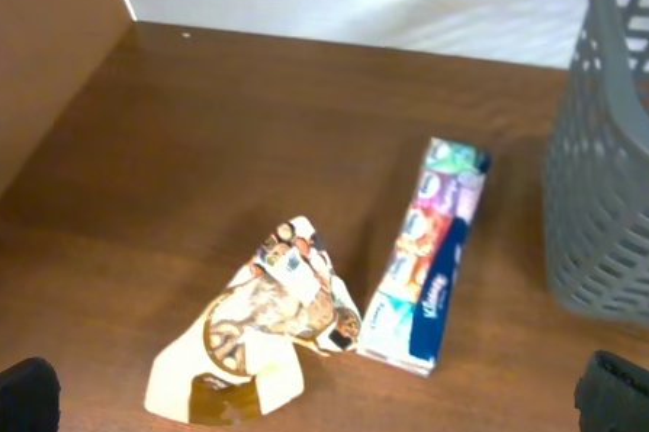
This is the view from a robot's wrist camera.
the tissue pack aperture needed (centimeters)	6.8
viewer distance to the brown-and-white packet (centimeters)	45.0
